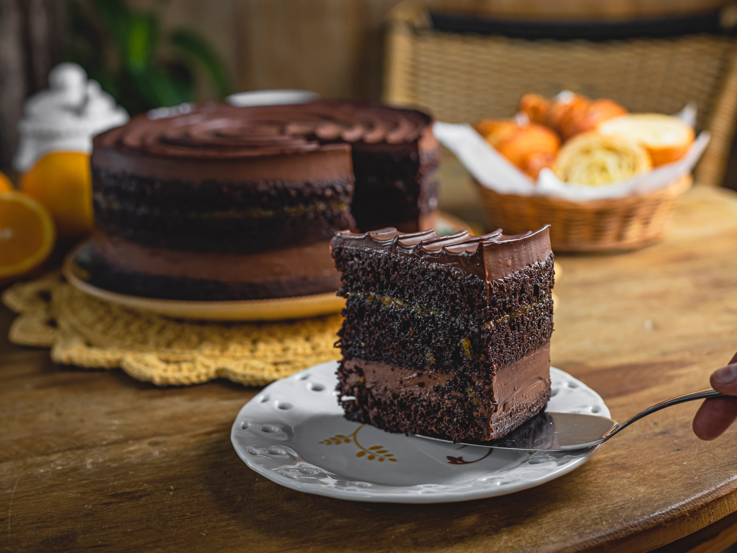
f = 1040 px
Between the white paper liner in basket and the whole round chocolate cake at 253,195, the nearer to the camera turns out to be the whole round chocolate cake.
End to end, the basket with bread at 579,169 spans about twenty centimetres.
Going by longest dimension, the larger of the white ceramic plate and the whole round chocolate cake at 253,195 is the whole round chocolate cake.
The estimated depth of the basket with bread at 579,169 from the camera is eighty-two centimetres.
